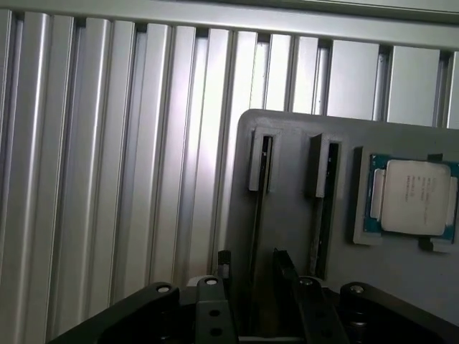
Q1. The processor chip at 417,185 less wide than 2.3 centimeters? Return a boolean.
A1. False

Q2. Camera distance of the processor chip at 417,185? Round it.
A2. 16 centimeters.

